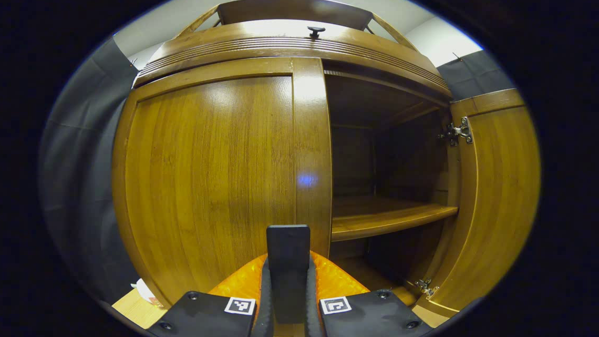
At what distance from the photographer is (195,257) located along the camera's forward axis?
0.438 feet

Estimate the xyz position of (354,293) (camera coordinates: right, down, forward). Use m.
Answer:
(0.034, 0.079, 0.067)

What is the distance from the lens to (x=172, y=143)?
139 millimetres

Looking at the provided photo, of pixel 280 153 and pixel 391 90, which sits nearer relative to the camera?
pixel 280 153

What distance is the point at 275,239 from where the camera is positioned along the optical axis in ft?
0.34

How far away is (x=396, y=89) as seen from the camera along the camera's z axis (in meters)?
0.20

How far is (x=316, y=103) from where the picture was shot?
160mm

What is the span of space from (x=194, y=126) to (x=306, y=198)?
5.52 inches

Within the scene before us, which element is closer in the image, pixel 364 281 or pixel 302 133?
pixel 302 133

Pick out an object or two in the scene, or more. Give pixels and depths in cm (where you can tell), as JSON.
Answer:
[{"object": "dark knob", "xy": [315, 30]}, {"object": "shelf", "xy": [388, 217], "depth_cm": 21.8}]

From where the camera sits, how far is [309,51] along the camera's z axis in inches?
6.55

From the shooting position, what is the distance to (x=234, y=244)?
0.463 ft

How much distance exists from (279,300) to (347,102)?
0.34 metres

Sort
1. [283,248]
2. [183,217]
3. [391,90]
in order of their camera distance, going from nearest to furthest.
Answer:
[283,248] → [183,217] → [391,90]

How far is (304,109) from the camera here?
15.9cm

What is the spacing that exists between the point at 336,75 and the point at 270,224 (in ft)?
0.71

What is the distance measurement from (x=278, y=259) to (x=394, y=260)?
0.46 meters

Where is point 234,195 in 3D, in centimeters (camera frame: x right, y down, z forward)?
(-6.0, 2.8, 14.5)
